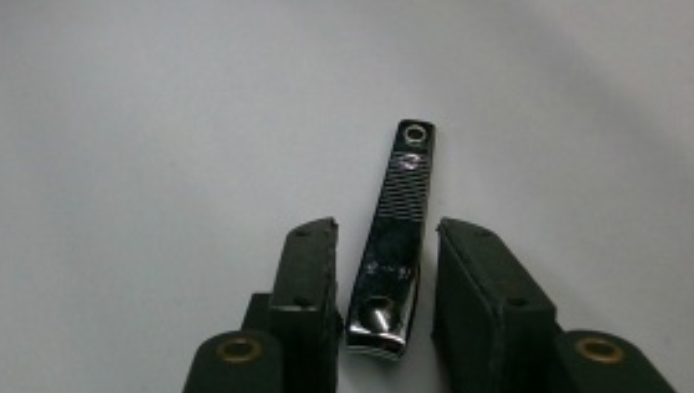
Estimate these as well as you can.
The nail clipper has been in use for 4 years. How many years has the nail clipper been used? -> The nail clipper has been used for 4 years.
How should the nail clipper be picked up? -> Grip its sides gently, avoiding the cutting edge.
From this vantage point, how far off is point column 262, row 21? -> 0.152 metres.
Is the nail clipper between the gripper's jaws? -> Yes, it's between them.
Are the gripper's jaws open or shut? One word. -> Open
